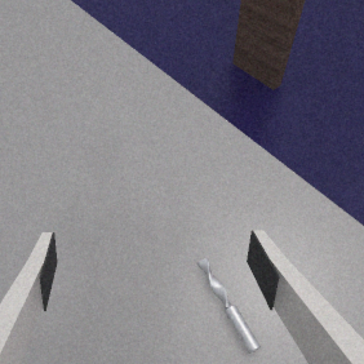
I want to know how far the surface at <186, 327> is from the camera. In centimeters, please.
That's 32 cm.
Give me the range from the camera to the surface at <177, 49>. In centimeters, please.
Somewhere near 183 cm.
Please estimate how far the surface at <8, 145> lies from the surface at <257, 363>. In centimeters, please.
About 34 cm apart.
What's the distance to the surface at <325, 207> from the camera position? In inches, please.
That's 15 in.
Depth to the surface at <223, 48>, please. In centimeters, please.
The surface at <223, 48> sits about 182 cm away.
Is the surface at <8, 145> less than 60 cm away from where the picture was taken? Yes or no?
Yes.
